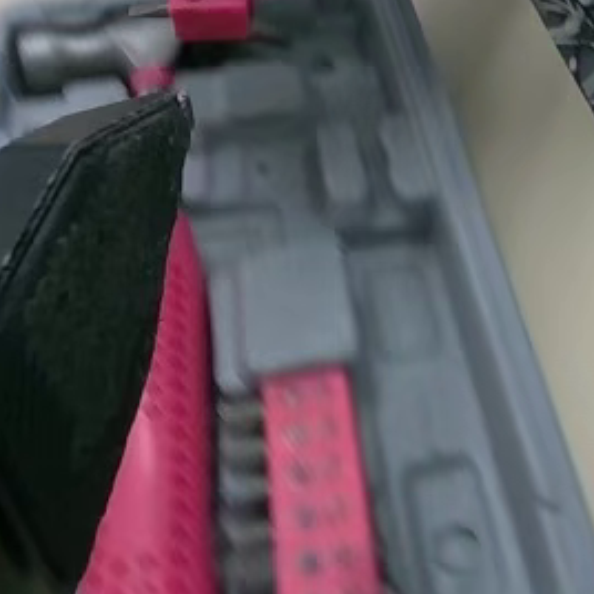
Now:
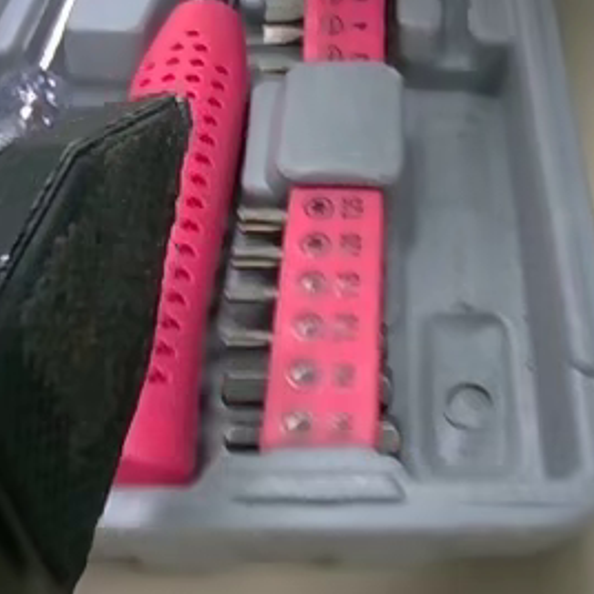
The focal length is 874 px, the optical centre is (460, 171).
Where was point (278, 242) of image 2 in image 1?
[260, 435]
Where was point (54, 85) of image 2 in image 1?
hidden
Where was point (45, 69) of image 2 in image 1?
hidden
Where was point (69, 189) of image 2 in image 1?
on the gripper
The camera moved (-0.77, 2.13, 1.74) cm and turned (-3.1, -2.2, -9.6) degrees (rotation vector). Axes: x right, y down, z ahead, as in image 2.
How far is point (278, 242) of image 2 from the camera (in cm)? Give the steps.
In image 1: (260, 435)
Lens distortion: small
With the camera's turn undone = (260, 435) rotated by (3.1, 2.2, 9.6) degrees = (261, 349)
Shift in y = 349 - 242 = 107 px
Pixels from centre = 349 - 171 = 178 px
Depth = (focal length · move down - pixels from centre · move ahead) / shift = (874 · 2.13 - 178 · 1.74) / 107 = (1861.62 - 309.72) / 107 = 1551.9 / 107 = 14.5 cm
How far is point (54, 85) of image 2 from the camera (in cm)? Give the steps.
In image 1: hidden, so can't triangulate
Depth ≈ 17.4 cm
